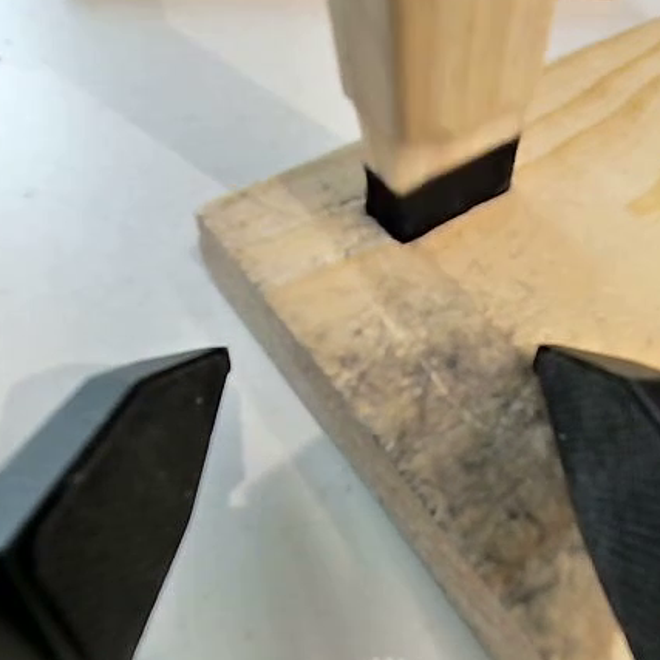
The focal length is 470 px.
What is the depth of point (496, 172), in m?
0.116
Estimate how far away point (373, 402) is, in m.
0.089
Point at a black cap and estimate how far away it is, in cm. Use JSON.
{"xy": [441, 184], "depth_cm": 10.9}
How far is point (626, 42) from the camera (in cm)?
15.5
